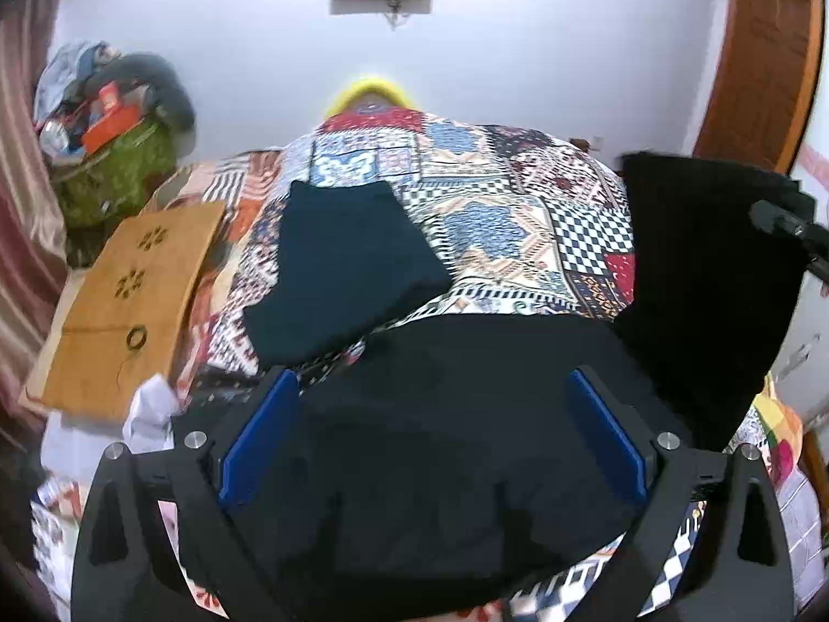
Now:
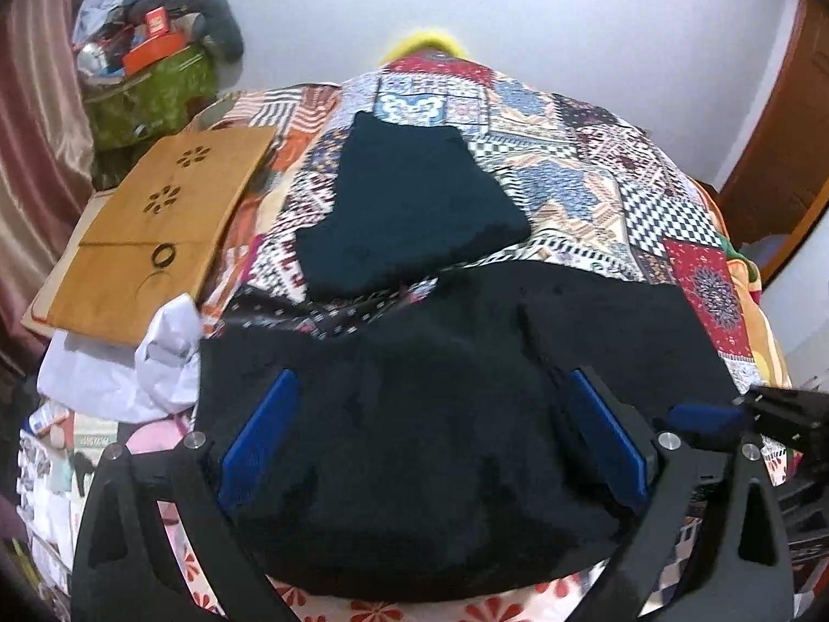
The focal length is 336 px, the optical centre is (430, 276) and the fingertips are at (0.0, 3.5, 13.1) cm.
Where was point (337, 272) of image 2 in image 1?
[283, 342]
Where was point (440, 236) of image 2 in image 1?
[370, 298]
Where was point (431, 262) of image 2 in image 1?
[368, 322]
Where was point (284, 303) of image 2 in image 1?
[240, 377]
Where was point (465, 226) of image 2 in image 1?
[391, 285]
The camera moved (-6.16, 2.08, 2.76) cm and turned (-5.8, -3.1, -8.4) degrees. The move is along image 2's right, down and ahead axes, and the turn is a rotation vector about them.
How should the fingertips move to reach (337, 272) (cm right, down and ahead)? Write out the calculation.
In image 1: (283, 342)
Lens distortion: too large to triangulate
Depth: about 34.5 cm
Right of the camera: about -9.9 cm
Down from the camera: about -0.4 cm
Offset = (right, down, depth) - fingertips = (-9.9, -0.4, 34.5) - (0.0, 3.5, 13.1) = (-9.9, -3.9, 21.4) cm
Would the fingertips close on that exact spot? no
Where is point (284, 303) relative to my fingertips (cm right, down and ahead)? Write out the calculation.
In image 1: (240, 377)
Lens distortion: too large to triangulate
Depth: about 31.5 cm
Right of the camera: about -14.7 cm
Down from the camera: about 2.8 cm
Offset = (right, down, depth) - fingertips = (-14.7, 2.8, 31.5) - (0.0, 3.5, 13.1) = (-14.7, -0.7, 18.4) cm
Would the fingertips close on that exact spot? no
